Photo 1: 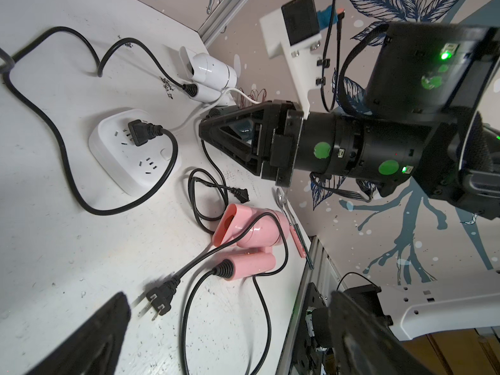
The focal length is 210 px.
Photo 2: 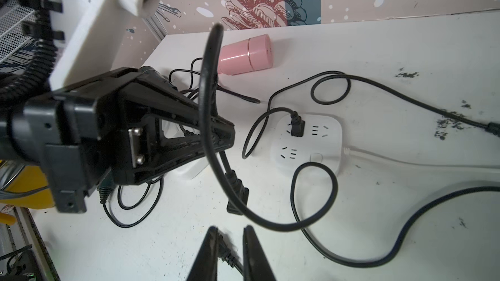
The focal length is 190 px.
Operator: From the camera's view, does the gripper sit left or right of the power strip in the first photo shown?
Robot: Right
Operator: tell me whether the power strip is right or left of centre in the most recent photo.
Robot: Right
